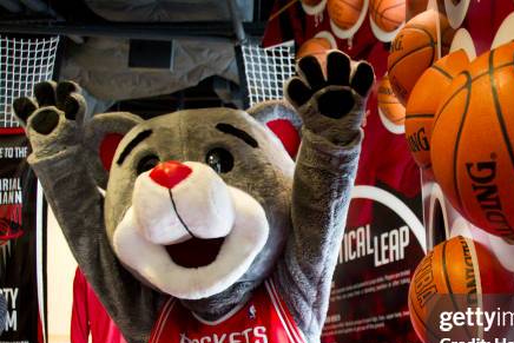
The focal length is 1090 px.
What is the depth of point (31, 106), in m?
1.960
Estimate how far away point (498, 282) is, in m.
1.527
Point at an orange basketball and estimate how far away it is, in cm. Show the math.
Location: (493, 142)
Opposite edges: (488, 231), (498, 47)
Size in the image = sqrt((498 - 488)^2 + (231 - 47)^2) = 184 px
Physical size: about 23.5 cm
Distance = focal length * physical size / size in the image = 1090 * 23.5 / 184 = 139.2 cm
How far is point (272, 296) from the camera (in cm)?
191.3
